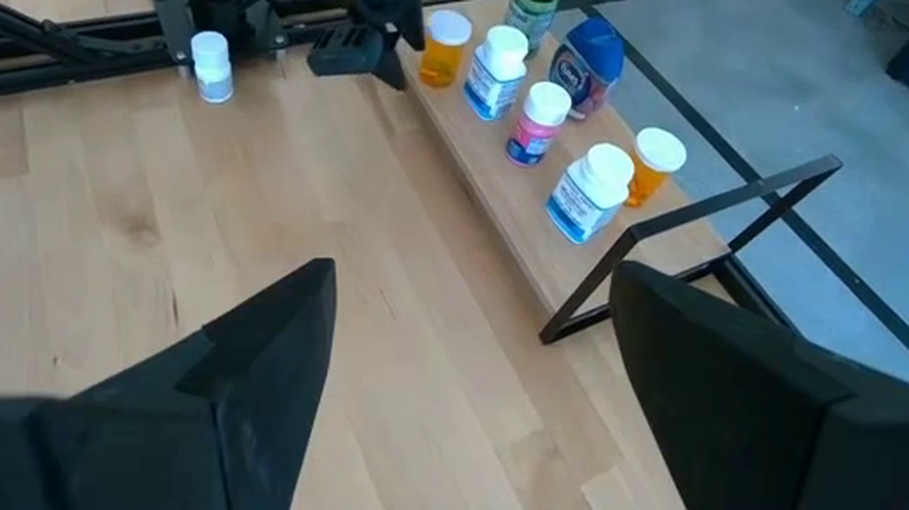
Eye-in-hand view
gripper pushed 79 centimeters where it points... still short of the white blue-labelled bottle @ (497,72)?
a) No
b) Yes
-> a)
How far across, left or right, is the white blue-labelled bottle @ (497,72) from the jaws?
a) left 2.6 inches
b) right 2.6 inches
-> b)
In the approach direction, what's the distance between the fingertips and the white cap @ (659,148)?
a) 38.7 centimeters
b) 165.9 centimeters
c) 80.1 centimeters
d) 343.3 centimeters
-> a)
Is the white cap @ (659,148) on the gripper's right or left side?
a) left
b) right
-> b)
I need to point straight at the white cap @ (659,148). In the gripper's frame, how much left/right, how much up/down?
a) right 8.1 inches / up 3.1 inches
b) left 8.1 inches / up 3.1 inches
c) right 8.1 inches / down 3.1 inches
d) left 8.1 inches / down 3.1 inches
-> c)
